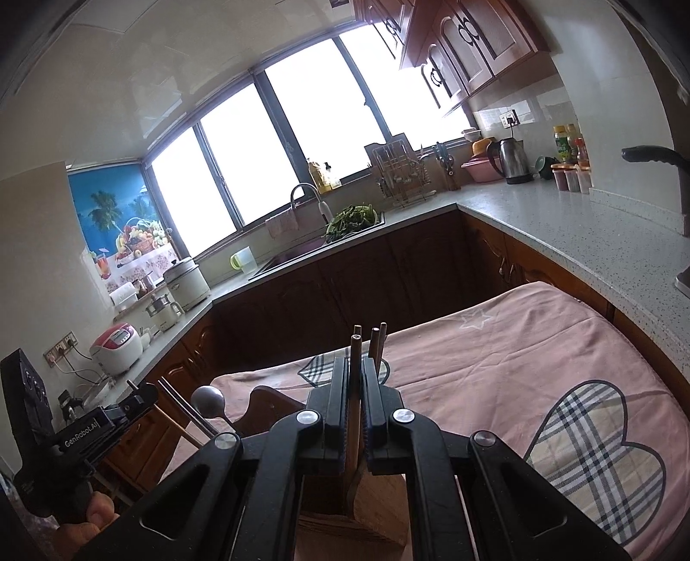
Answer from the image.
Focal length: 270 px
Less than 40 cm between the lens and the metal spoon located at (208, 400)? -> yes
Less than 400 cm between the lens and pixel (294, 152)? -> yes
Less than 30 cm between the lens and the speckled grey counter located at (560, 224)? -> no
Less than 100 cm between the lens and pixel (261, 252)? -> no
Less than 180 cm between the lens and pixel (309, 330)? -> yes
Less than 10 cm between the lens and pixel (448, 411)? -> no
